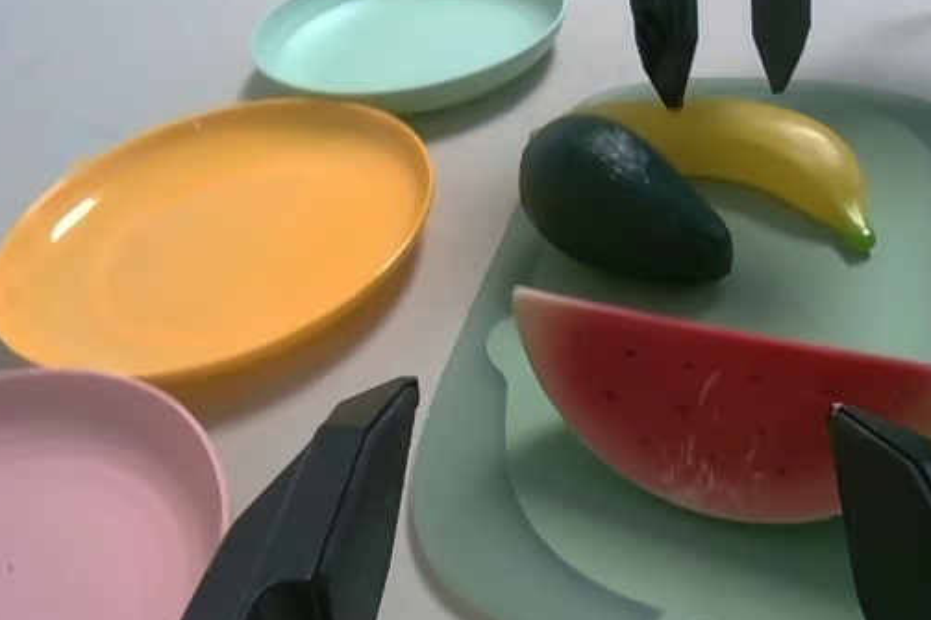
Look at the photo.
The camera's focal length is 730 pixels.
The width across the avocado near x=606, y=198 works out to 5.1 cm.
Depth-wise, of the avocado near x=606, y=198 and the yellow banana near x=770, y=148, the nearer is the avocado.
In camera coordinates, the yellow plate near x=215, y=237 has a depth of 36.0 cm.
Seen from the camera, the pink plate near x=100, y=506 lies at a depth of 25.7 cm.
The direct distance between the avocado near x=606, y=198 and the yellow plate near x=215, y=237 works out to 20.3 cm.
